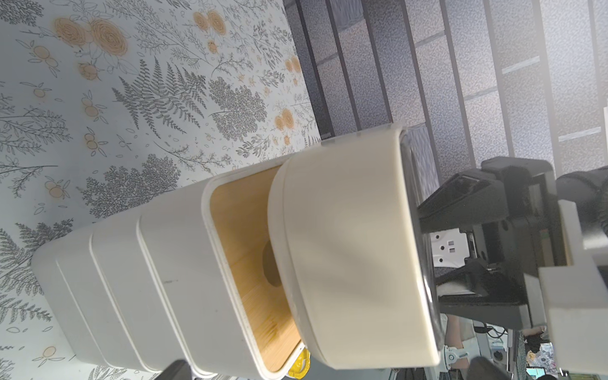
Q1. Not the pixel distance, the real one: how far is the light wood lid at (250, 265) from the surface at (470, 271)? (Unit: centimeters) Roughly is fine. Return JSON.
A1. {"result_cm": 17}

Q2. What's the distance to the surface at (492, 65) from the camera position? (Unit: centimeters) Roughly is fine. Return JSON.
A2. {"result_cm": 63}

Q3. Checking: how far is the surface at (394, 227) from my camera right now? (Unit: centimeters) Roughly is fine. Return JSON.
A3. {"result_cm": 11}

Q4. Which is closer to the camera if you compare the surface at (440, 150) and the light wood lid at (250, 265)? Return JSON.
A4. {"result": "light wood lid at (250, 265)"}

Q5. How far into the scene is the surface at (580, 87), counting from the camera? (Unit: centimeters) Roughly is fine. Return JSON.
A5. {"result_cm": 56}

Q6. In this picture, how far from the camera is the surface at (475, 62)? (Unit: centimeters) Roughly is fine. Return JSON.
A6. {"result_cm": 65}

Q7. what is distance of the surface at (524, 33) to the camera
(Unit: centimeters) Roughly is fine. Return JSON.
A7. {"result_cm": 59}

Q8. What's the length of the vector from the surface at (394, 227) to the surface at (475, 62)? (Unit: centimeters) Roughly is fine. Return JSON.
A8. {"result_cm": 71}

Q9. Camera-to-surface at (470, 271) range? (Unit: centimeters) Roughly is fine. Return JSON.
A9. {"result_cm": 21}

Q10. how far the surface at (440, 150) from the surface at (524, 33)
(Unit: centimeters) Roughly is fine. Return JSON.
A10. {"result_cm": 28}

